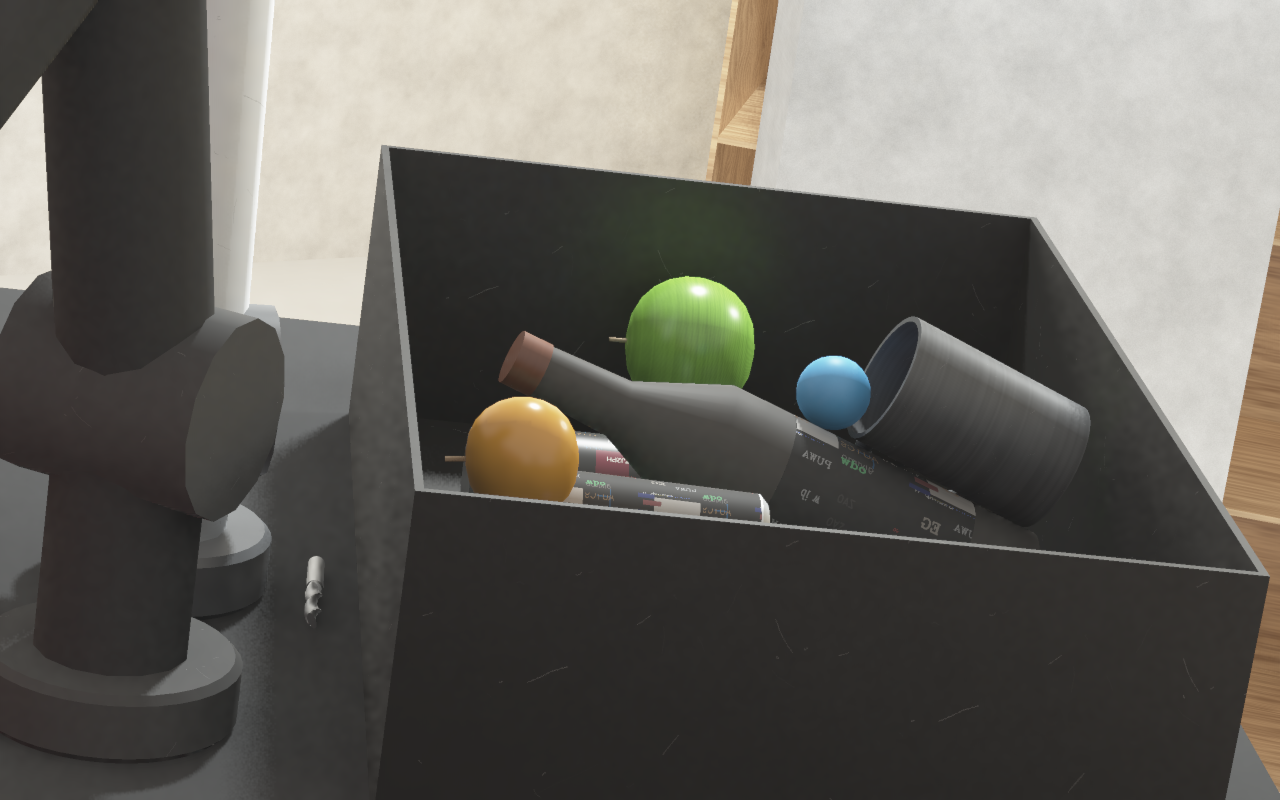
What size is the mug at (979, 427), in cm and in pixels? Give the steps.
Real span ≈ 12.9 cm
Edges: (865, 370), (1073, 474)
Span in pixels = √((1073 - 865)² + (474 - 370)²) = 233 px
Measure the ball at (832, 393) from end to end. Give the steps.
Real span ≈ 3.9 cm
Edges: (796, 393), (870, 393)
Span in pixels = 870 - 796 = 74 px
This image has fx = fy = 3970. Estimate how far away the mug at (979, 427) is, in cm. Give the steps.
Depth = focal length · real span / span in pixels = 3970 · 12.9 / 233 = 219.8 cm
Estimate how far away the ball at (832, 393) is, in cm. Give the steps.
Depth = focal length · real span / span in pixels = 3970 · 3.9 / 74 = 209.2 cm
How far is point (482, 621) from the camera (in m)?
1.819
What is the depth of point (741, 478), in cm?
208.3
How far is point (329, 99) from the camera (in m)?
5.095
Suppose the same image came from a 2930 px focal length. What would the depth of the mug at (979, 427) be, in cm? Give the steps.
Depth = focal length · real span / span in pixels = 2930 · 12.9 / 233 = 162.2 cm
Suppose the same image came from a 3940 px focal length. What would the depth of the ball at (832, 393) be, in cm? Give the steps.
Depth = focal length · real span / span in pixels = 3940 · 3.9 / 74 = 207.6 cm
